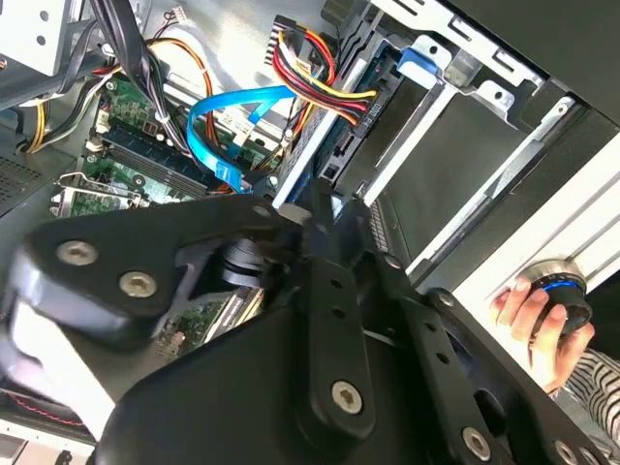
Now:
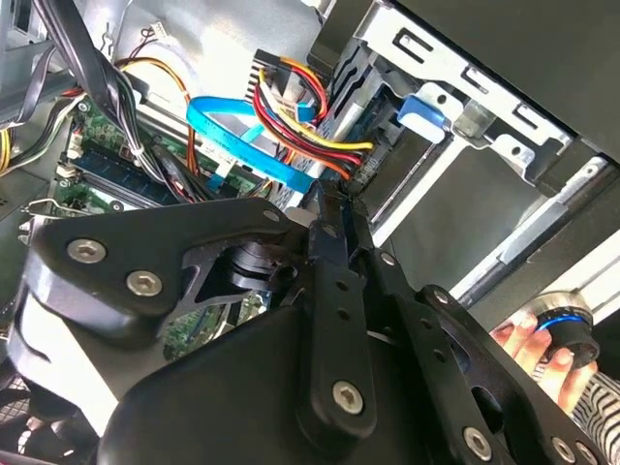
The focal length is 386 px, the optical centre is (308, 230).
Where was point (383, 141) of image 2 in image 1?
[385, 89]
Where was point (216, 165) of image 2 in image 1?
[232, 137]
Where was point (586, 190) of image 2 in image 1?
[558, 127]
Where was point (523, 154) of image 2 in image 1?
[504, 98]
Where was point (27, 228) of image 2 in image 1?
[58, 200]
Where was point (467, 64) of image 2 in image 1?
[452, 15]
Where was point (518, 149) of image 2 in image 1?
[500, 94]
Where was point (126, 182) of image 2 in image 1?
[149, 155]
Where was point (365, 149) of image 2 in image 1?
[370, 97]
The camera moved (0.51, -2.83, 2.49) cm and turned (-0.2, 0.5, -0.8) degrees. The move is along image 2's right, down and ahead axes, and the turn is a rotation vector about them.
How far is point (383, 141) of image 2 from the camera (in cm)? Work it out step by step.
Same point in image 1: (385, 89)
Lens distortion: small
With the camera's turn undone = (385, 89) rotated by (0.2, -0.5, 0.8) degrees = (384, 89)
Parallax in y = 89 - 141 = -52 px
Pixels from centre = 89 - 230 = -141 px
Depth = (focal length · move down - pixels from centre · move ahead) / parallax = (386 · (-2.83) - (-141) · 2.49) / (-52) = (-1092.38 - (-351.09)) / (-52) = -741.29 / (-52) = 14.3 cm
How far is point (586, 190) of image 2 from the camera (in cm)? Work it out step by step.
Same point in image 1: (558, 127)
Lens distortion: small
With the camera's turn undone = (558, 127) rotated by (0.2, -0.5, 0.8) degrees = (555, 130)
Parallax in y = 130 - 190 = -60 px
Pixels from centre = 130 - 230 = -100 px
Depth = (focal length · move down - pixels from centre · move ahead) / parallax = (386 · (-2.83) - (-100) · 2.49) / (-60) = (-1092.38 - (-249)) / (-60) = -843.38 / (-60) = 14.1 cm
